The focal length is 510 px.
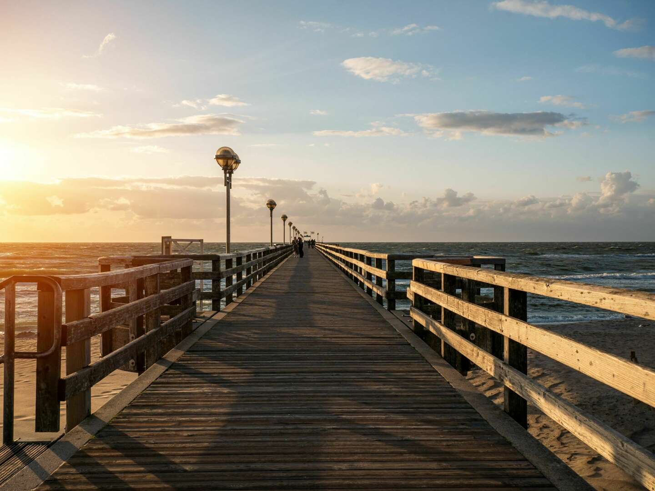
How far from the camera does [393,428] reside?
3900 millimetres

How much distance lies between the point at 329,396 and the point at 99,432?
1.93 meters

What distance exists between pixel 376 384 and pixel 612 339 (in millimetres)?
14533

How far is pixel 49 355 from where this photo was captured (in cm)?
350

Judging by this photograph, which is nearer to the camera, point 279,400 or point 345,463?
point 345,463

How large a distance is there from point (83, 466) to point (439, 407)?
2.75 meters

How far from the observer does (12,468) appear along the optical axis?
3227 millimetres

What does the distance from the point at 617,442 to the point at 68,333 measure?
3417mm

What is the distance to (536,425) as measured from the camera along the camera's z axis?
8.41m

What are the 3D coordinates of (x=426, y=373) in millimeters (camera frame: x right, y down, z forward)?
(1064, 1366, 5512)

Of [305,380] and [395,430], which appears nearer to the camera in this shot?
[395,430]

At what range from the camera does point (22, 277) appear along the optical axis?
3404 millimetres

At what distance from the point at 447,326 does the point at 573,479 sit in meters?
2.95

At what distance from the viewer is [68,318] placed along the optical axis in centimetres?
386

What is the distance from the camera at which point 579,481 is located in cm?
303

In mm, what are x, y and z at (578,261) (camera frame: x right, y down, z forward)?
(36539, 2282, 74875)

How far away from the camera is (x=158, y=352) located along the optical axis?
5965mm

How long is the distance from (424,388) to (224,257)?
19.7 feet

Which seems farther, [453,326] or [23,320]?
[23,320]

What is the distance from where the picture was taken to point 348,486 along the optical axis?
119 inches

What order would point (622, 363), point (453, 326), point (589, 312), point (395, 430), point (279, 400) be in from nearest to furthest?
point (622, 363)
point (395, 430)
point (279, 400)
point (453, 326)
point (589, 312)

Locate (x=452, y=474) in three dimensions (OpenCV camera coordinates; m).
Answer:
(0.76, 1.40, 3.15)

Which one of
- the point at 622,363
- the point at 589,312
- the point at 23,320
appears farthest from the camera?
the point at 589,312
